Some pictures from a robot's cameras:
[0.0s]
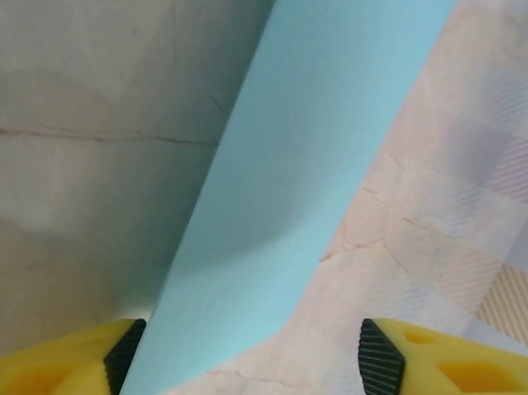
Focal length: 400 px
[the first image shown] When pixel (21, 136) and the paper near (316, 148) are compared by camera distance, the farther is the paper near (316, 148).
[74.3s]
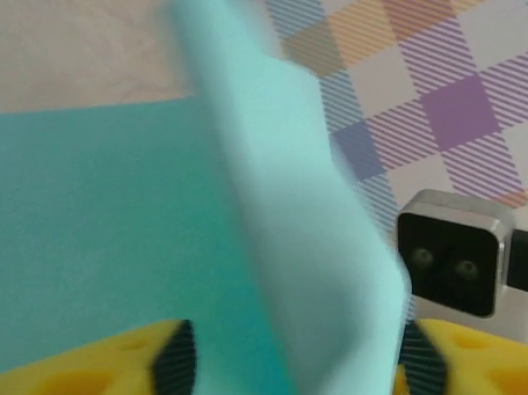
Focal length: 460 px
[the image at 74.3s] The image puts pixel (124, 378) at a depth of 6.9 centimeters.
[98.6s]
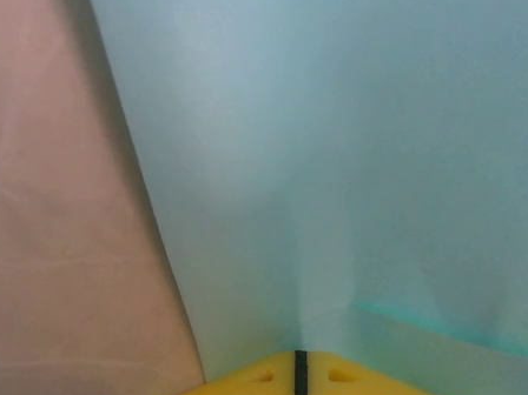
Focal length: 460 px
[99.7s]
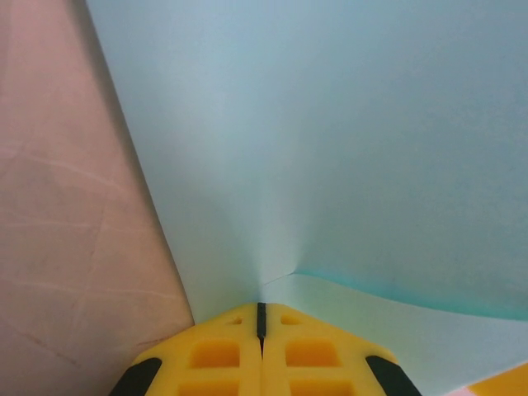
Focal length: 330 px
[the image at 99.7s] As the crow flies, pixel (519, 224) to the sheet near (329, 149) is 8.0 centimeters.
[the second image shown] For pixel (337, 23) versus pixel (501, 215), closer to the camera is pixel (501, 215).
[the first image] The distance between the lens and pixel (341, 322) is 20.2 centimeters.
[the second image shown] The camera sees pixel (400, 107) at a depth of 67.2 centimeters.
